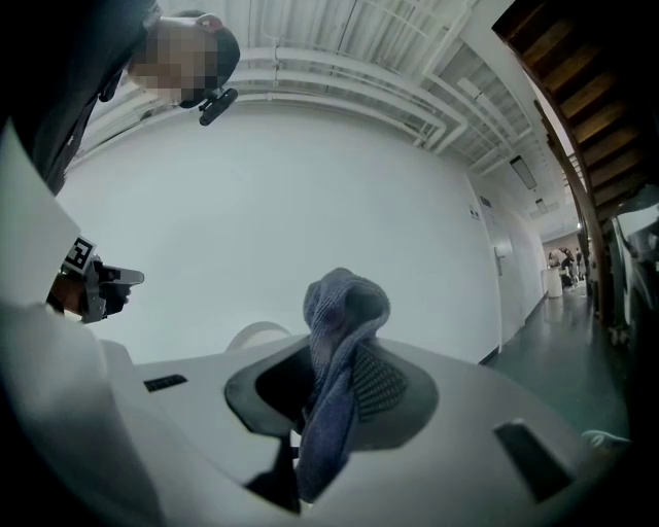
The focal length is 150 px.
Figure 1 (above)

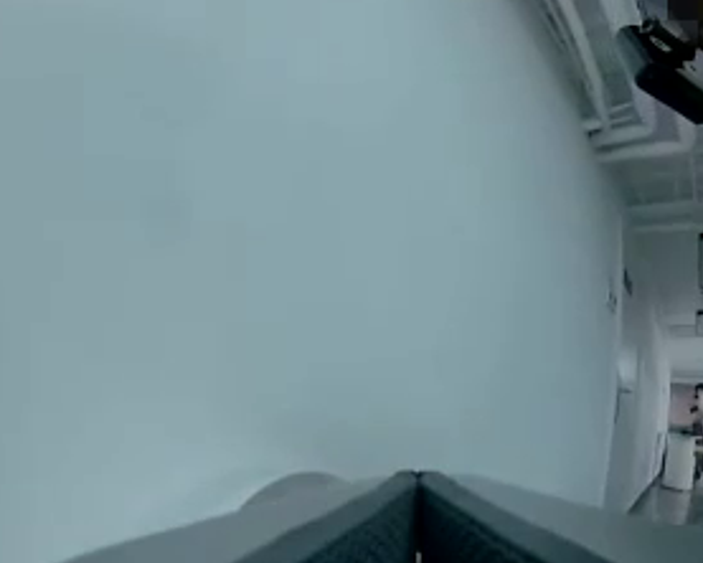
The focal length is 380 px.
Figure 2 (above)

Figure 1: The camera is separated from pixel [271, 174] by 767 mm.
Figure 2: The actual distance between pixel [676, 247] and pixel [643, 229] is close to 531 mm.
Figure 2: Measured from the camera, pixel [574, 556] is 56 mm away.
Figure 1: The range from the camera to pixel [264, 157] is 782 mm.
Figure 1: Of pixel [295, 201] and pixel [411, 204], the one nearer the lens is pixel [295, 201].
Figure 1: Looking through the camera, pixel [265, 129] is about 841 mm away.
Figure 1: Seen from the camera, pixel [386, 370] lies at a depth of 64 mm.
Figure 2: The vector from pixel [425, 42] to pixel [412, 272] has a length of 437 mm.
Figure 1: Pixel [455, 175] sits 1323 mm from the camera.
